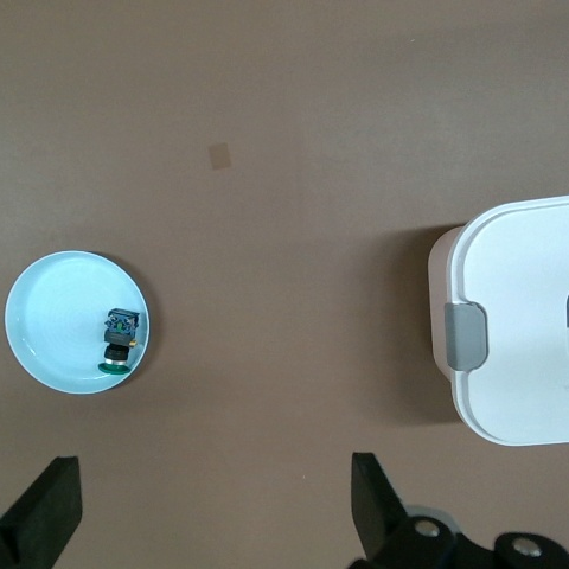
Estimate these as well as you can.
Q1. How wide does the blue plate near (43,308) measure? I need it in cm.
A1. Roughly 18.7 cm.

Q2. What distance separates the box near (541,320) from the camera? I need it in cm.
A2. Roughly 42.8 cm.

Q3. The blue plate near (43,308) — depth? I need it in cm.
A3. Roughly 59.2 cm.

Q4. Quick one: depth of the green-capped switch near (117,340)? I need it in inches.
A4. Roughly 22.3 in.

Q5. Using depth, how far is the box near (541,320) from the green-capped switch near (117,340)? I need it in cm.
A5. Roughly 45.8 cm.

